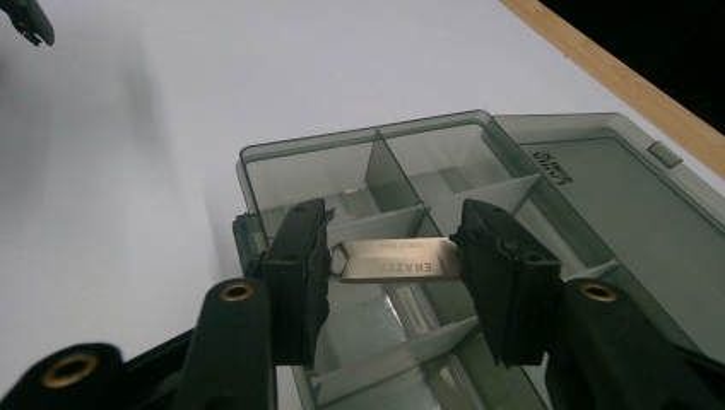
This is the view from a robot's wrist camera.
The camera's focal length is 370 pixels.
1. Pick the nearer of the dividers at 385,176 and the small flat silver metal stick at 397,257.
the small flat silver metal stick
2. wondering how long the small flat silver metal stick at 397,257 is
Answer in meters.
around 0.028 m
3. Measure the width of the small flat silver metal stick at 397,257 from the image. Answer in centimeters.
around 1.0 cm
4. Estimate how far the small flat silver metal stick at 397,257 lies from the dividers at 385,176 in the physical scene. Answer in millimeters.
around 91 mm
